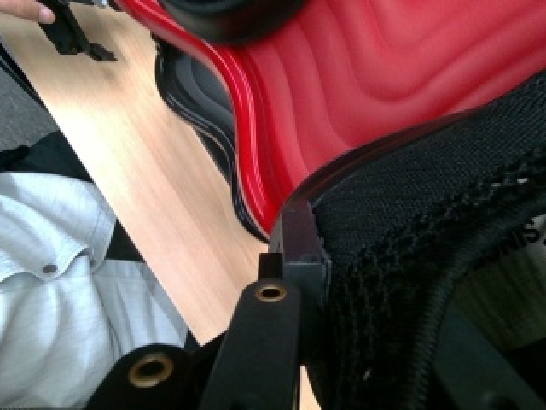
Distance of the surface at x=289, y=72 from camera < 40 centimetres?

Yes.

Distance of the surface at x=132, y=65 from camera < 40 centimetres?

No.

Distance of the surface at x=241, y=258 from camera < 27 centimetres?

No.

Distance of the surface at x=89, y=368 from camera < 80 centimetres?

Yes.

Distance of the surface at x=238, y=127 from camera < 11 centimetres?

No.

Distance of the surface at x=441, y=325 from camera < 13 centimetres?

Yes.

